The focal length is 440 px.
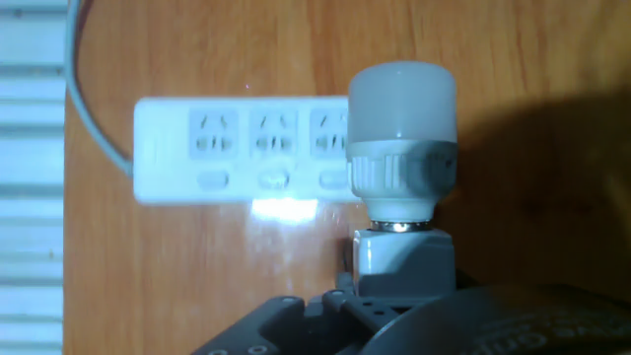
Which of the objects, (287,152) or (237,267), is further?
(237,267)

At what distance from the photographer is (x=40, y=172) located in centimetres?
35.0

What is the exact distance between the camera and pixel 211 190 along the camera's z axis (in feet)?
1.018

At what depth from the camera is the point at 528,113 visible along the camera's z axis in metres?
0.331

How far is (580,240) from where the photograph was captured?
0.326 meters

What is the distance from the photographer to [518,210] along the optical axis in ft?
1.080

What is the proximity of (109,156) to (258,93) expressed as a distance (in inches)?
4.83

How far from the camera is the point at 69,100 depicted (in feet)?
1.144

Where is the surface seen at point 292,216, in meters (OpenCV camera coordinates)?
(-0.022, 0.028, 0.337)

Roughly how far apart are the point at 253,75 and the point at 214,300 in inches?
6.84

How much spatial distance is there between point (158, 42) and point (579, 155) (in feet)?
1.073

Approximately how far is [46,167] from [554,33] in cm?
39.9

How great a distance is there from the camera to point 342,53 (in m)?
0.338

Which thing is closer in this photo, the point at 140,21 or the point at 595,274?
the point at 595,274

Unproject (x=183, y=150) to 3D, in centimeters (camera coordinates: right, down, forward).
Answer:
(-9.6, -2.0, 31.1)

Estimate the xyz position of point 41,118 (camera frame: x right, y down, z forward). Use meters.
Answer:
(-0.219, -0.047, 0.351)

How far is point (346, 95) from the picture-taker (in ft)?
1.107

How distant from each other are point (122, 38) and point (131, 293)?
0.196 metres

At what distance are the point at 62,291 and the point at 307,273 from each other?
191mm

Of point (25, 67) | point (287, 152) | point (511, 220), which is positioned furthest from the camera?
point (25, 67)

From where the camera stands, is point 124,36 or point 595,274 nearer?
point 595,274

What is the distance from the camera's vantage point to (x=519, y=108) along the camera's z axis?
0.331 m

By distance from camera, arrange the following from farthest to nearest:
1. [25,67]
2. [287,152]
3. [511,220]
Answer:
1. [25,67]
2. [511,220]
3. [287,152]
